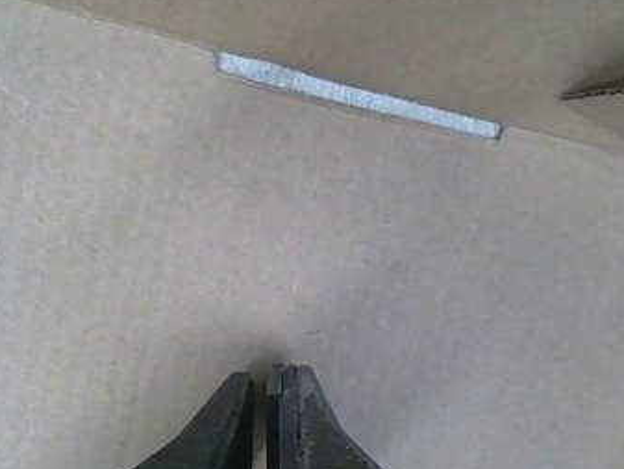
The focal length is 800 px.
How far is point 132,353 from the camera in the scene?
14.6 centimetres

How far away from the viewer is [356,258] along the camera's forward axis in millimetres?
155

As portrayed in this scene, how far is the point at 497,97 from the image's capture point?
146mm

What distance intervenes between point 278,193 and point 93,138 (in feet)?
0.115

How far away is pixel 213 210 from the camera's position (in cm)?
14.7

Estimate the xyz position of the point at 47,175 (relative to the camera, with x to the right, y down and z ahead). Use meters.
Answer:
(-0.046, -0.010, 0.139)

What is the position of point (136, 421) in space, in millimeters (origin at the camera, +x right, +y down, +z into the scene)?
(-33, 35, 147)

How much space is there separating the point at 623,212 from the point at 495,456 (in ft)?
0.193

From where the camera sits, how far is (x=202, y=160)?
0.146m

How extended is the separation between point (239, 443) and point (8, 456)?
54 millimetres

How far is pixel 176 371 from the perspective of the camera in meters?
0.148

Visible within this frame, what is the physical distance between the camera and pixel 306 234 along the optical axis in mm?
152

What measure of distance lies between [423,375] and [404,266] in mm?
23

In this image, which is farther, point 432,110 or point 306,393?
point 432,110

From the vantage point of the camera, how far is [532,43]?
0.399 ft

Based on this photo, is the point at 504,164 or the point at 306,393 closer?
the point at 306,393

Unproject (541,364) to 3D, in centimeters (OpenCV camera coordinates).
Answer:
(4.9, 2.8, 16.8)

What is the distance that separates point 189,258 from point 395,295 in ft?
0.136

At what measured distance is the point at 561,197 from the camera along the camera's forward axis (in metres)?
0.166

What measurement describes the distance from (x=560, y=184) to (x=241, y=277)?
2.71 inches

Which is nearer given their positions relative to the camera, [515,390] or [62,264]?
[62,264]
